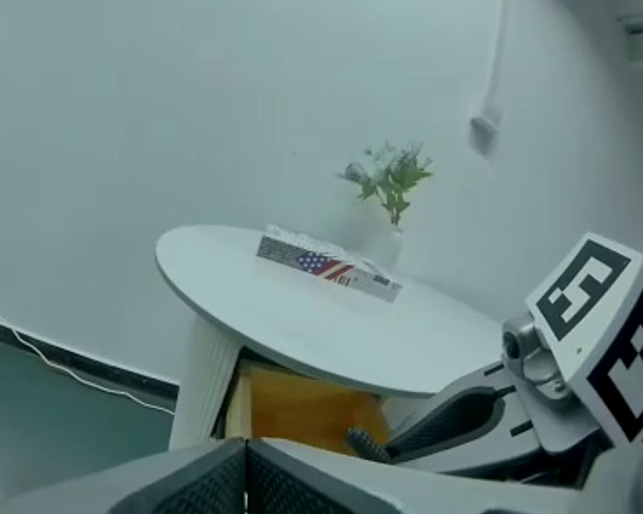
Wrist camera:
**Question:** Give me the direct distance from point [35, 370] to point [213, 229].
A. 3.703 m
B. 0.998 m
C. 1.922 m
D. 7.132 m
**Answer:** B. 0.998 m

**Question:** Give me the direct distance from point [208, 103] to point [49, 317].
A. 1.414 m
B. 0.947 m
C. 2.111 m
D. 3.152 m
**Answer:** B. 0.947 m

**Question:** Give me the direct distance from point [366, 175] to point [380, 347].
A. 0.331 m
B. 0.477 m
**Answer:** B. 0.477 m

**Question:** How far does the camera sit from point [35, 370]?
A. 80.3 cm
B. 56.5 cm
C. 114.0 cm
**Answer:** B. 56.5 cm

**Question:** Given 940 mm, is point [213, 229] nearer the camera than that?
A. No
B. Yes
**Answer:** B. Yes

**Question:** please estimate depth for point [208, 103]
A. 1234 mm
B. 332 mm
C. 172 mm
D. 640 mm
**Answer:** D. 640 mm

